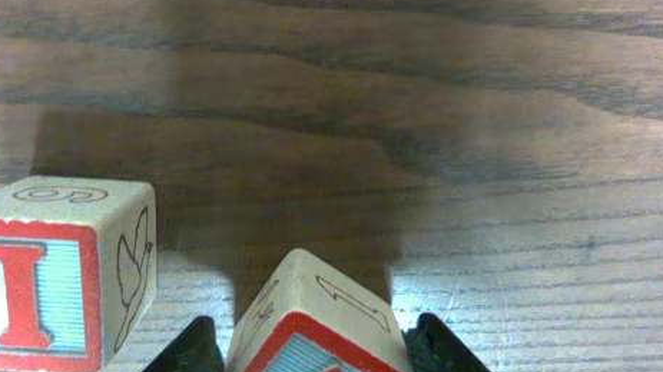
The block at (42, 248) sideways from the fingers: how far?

Left: 1.7 inches.

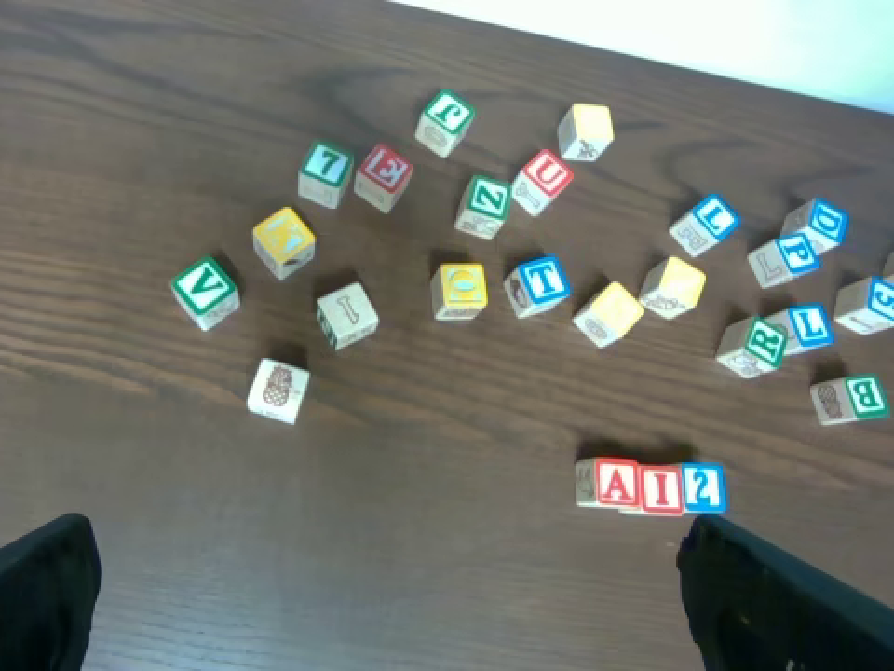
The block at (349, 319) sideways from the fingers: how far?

Left: 0.9 inches.

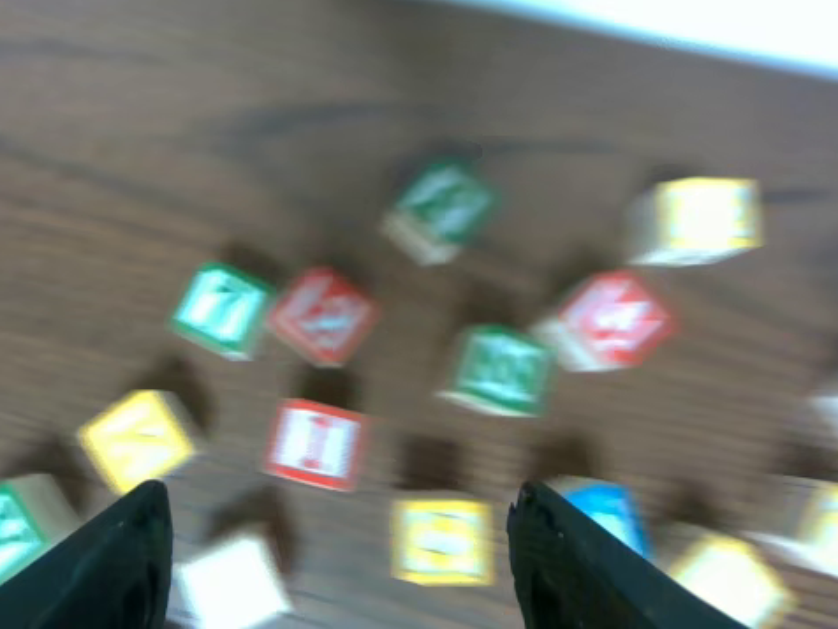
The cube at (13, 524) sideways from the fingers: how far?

Left: 4.7 inches.

